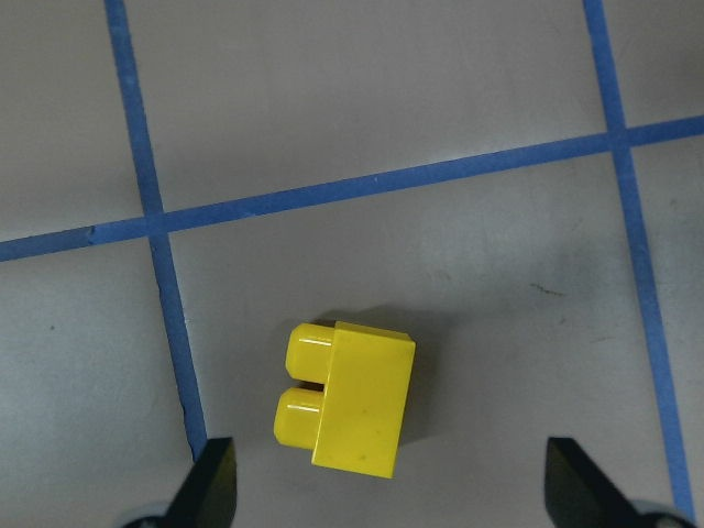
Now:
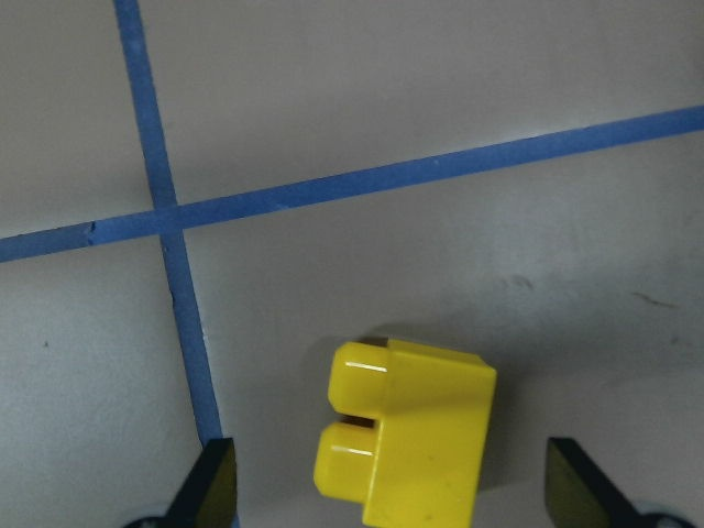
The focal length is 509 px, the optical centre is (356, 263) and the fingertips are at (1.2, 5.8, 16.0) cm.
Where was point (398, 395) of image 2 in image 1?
[340, 364]
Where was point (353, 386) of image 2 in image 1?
[305, 358]
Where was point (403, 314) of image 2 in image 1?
[348, 300]
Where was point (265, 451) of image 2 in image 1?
[235, 411]
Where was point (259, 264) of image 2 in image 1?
[231, 261]
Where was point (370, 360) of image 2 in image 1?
[319, 337]
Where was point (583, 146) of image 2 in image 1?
[493, 168]
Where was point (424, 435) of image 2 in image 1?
[360, 393]
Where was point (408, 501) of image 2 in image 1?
[348, 443]
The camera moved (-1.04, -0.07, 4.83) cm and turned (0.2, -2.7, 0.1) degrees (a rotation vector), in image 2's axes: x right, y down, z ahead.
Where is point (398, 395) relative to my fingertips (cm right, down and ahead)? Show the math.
Same point in image 1: (340, 364)
Lens distortion: small
Without the rotation = (340, 364) rotated by (-0.2, 2.7, -0.1) degrees = (364, 366)
Parallax in x = 364 - 398 = -34 px
Pixels from centre = 364 - 356 = 8 px
Depth = (focal length × move right - pixels from centre × move ahead) / parallax = (509 × (-1.04) - 8 × 4.83) / (-34) = (-529.36 - 38.64) / (-34) = -568 / (-34) = 16.7 cm
Right of the camera = (x - centre x) × depth / focal length = (398 - 356) × 16.7 / 509 = 1.4 cm
Down from the camera = (y - centre y) × depth / focal length = (395 - 263) × 16.7 / 509 = 4.3 cm
From the fingertips = (right, down, depth) - fingertips = (1.4, 4.3, 16.7) - (1.2, 5.8, 16.0) = (0.2, -1.5, 0.7) cm
Between the fingers? maybe
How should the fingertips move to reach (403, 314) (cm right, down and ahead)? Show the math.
Same point in image 1: (348, 300)
Lens distortion: small
Without the rotation = (348, 300) rotated by (-0.2, 2.7, -0.1) degrees = (372, 302)
Parallax in x = 372 - 403 = -31 px
Pixels from centre = 372 - 356 = 16 px
Depth = (focal length × move right - pixels from centre × move ahead) / parallax = (509 × (-1.04) - 16 × 4.83) / (-31) = (-529.36 - 77.28) / (-31) = -606.64 / (-31) = 19.6 cm
Right of the camera = (x - centre x) × depth / focal length = (403 - 356) × 19.6 / 509 = 1.8 cm
Down from the camera = (y - centre y) × depth / focal length = (314 - 263) × 19.6 / 509 = 2.0 cm
From the fingertips = (right, down, depth) - fingertips = (1.8, 2.0, 19.6) - (1.2, 5.8, 16.0) = (0.6, -3.8, 3.6) cm
Between the fingers? no
